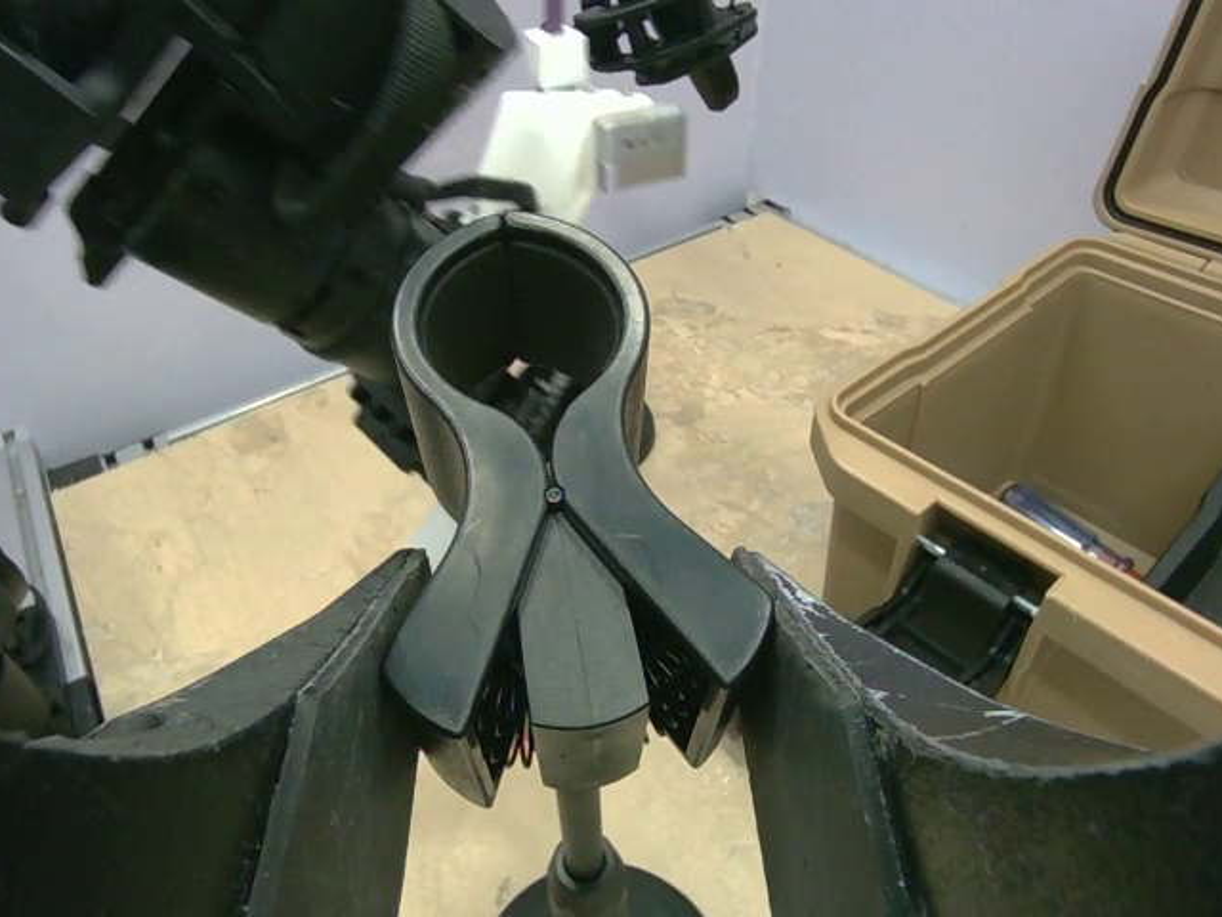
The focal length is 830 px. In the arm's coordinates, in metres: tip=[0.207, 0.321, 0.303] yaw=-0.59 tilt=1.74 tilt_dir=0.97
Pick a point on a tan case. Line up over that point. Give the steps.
Tan case: pixel (1190, 329)
Spot straight below the gripper: (579, 616)
Gap right in the image: about 0.301 m
Gap up in the image: about 0.270 m
Image right, in the arm's axes = (cos(yaw), sin(yaw)) = (cos(-0.59), sin(-0.59)) = (0.831, -0.556)
Image up, in the arm's axes = (-sin(yaw), cos(yaw)) = (0.556, 0.831)
Move = gap right * image right + gap up * image up = 0.301 * (0.831, -0.556) + 0.270 * (0.556, 0.831) = (0.400, 0.057) m
Goal = tip + move = (0.207, 0.321) + (0.400, 0.057) = (0.607, 0.378) m
Length of the move = sqrt(0.400^2 + 0.057^2) = 0.404 m
Lined up before the move (within 0.02 m)? 0.404 >= 0.02, so no
